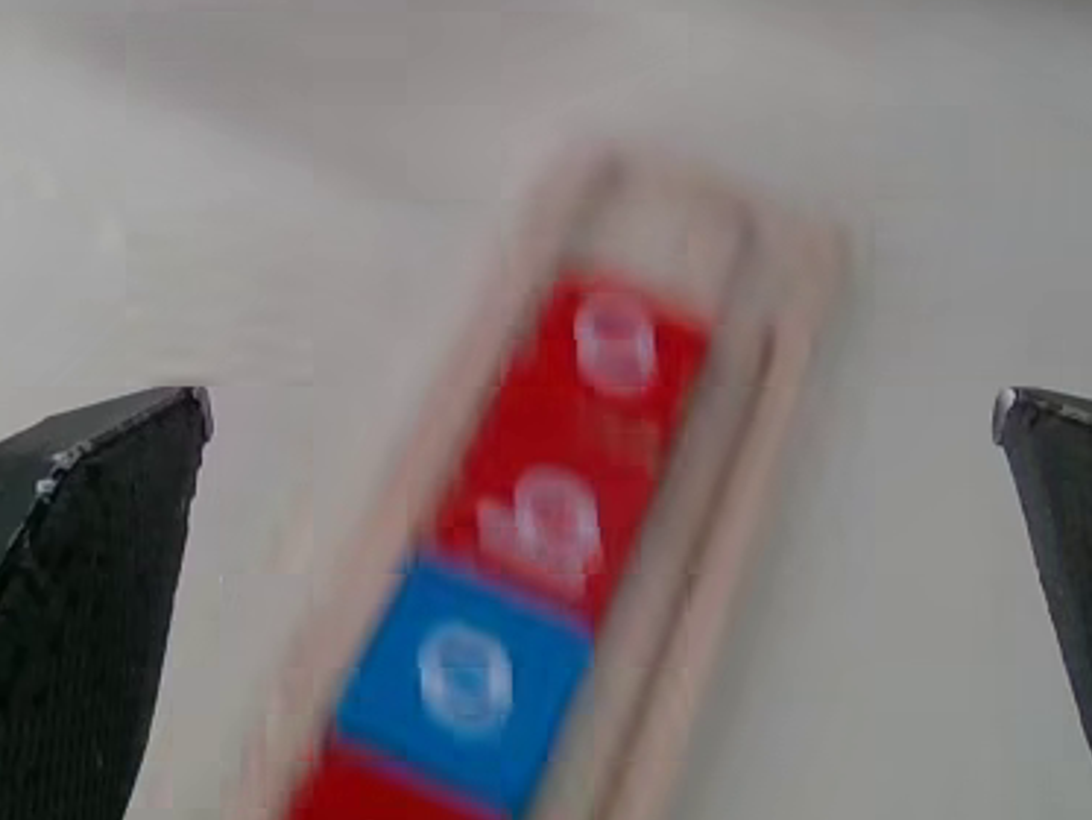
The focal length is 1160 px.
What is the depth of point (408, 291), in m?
0.224
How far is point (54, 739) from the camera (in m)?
0.069
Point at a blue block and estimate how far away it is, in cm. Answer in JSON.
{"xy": [464, 677], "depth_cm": 17.4}
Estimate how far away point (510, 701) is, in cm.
17.2
